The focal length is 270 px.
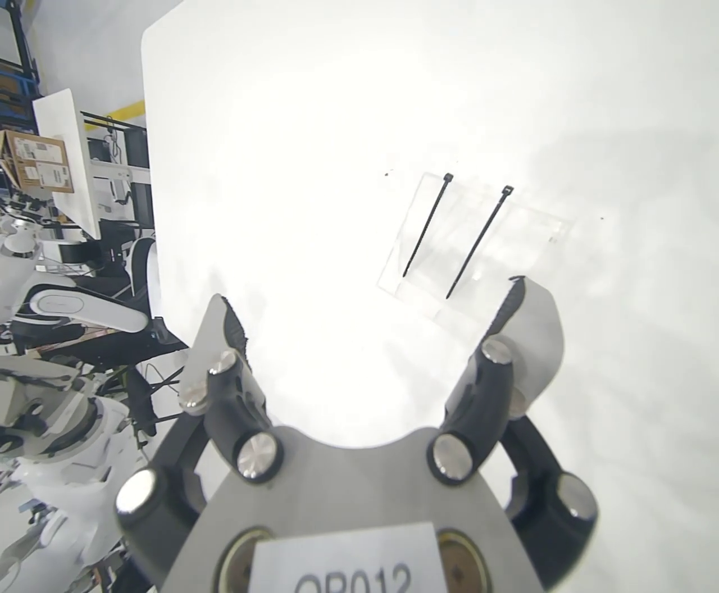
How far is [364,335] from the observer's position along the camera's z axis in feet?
0.886

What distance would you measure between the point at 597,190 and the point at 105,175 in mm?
1652

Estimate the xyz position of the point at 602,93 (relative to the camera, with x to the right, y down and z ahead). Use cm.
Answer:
(13.6, -10.7, 14.3)

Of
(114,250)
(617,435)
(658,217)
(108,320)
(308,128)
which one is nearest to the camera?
(658,217)

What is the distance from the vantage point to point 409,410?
0.830 feet

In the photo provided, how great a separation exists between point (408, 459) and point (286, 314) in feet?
0.966

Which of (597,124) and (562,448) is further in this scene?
(562,448)

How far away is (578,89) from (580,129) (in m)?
0.023

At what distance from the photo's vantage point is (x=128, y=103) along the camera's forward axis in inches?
73.62

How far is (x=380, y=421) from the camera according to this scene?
0.905ft

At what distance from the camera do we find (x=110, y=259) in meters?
2.080

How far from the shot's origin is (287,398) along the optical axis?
36.7cm

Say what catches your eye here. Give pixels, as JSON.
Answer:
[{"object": "clear sheet", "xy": [527, 225]}]

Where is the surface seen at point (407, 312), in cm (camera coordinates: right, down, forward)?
(4.3, 2.7, 23.7)

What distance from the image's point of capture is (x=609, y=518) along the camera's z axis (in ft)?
0.576

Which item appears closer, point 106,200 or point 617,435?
point 617,435

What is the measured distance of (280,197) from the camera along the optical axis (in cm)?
30.7

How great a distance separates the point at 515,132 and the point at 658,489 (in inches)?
9.81
